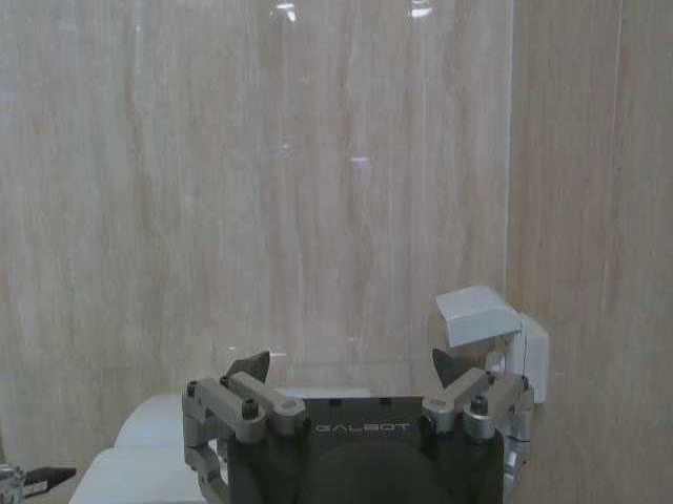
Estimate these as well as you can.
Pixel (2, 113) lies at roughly 26 inches from the camera.
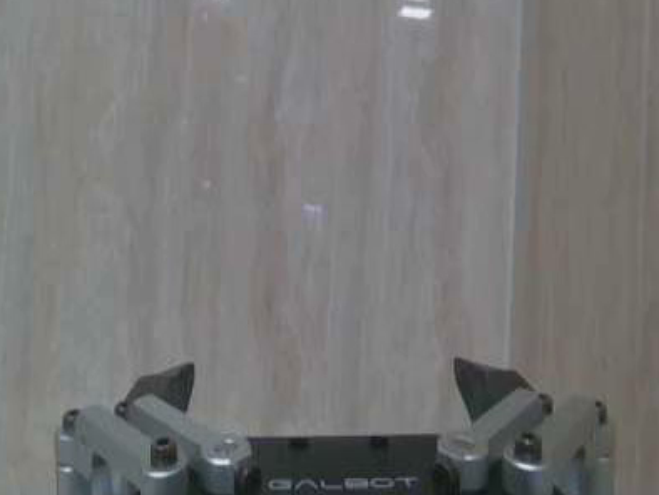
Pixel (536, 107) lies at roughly 25 inches from the camera.
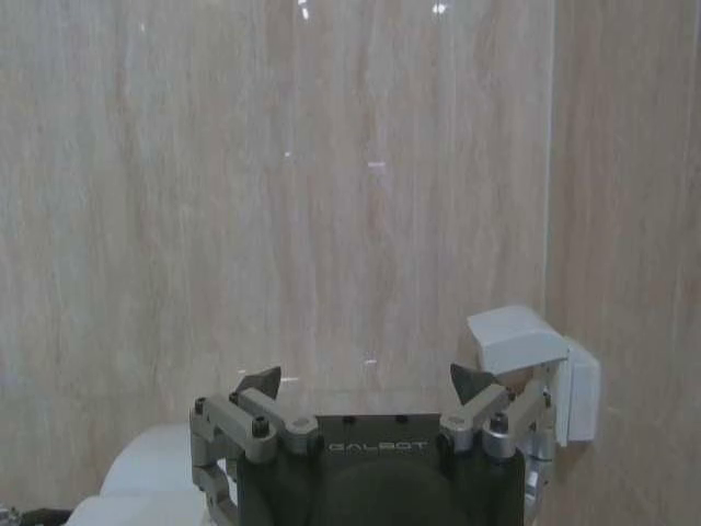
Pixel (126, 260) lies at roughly 24 inches from the camera.
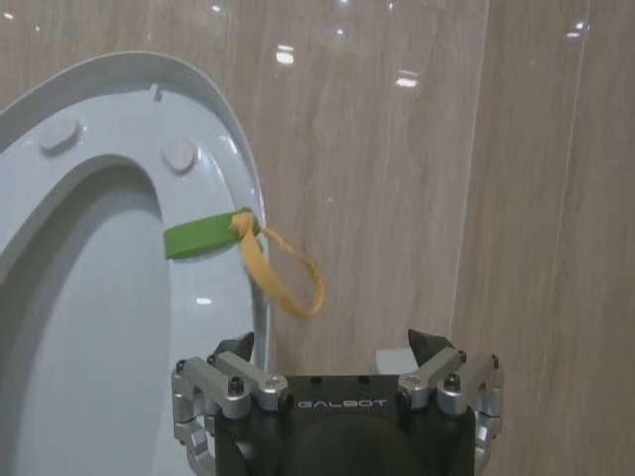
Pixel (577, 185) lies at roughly 13 inches from the camera.
